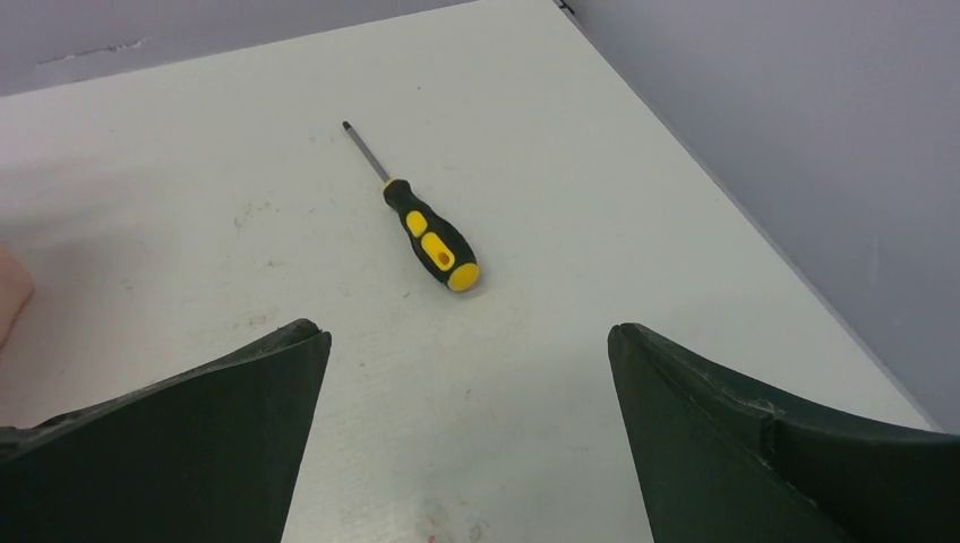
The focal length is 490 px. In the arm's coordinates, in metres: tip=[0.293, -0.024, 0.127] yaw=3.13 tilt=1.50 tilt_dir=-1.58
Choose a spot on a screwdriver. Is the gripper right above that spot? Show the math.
Screwdriver: at (425, 232)
Spot straight below the gripper: (481, 451)
Error right in the picture ≈ -0.032 m
Error up in the picture ≈ 0.126 m
Picture right, in the arm's axes = (cos(yaw), sin(yaw)) = (cos(3.13), sin(3.13)) = (-1.000, 0.012)
Picture up, in the arm's axes = (-sin(yaw), cos(yaw)) = (-0.012, -1.000)
Move = error right × picture right + error up × picture up = -0.032 × (-1.000, 0.012) + 0.126 × (-0.012, -1.000) = (0.030, -0.126) m
New position = tip + move = (0.293, -0.024) + (0.030, -0.126) = (0.323, -0.150) m
Distance to move = √(0.030² + (-0.126)²) = 0.130 m
Lined up (within 0.02 m)? 0.130 ≥ 0.02, so no
